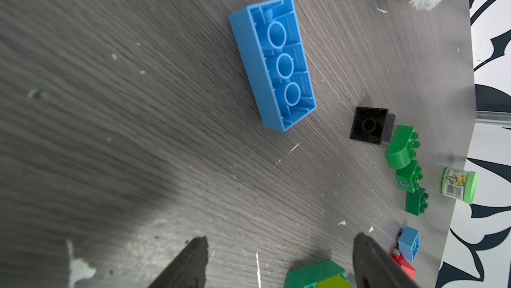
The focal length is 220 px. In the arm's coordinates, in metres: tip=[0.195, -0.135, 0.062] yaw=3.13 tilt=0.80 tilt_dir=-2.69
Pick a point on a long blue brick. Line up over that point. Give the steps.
Long blue brick: pixel (273, 63)
Where the gripper would land: (222, 207)
Offset right in the picture ≈ 0.021 m
Offset up in the picture ≈ 0.078 m
Picture right, in the arm's axes = (cos(yaw), sin(yaw)) = (cos(3.13), sin(3.13)) = (-1.000, 0.012)
Picture up, in the arm's axes = (-sin(yaw), cos(yaw)) = (-0.012, -1.000)
Move = offset right · picture right + offset up · picture up = 0.021 · (-1.000, 0.012) + 0.078 · (-0.012, -1.000) = (-0.022, -0.078) m
Target = tip + move = (0.195, -0.135) + (-0.022, -0.078) = (0.173, -0.213) m
Length of the move = √((-0.022)² + (-0.078)²) = 0.081 m
Lined up already (within 0.02 m)? 0.081 ≥ 0.02, so no
